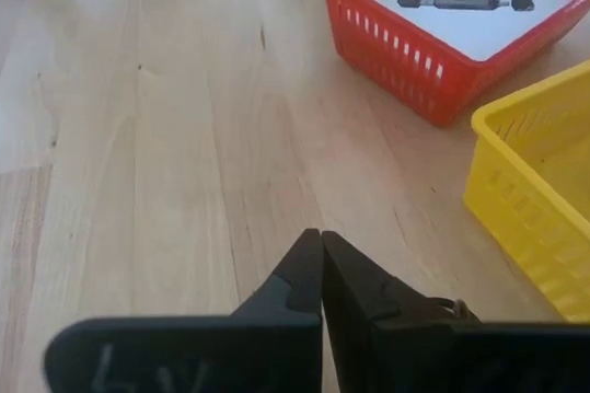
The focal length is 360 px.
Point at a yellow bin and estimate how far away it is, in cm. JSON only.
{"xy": [556, 131], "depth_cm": 17.5}
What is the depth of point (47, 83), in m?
0.25
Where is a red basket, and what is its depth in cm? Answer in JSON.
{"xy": [435, 78], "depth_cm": 17.8}
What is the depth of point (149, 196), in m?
0.19
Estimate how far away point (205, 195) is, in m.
0.19
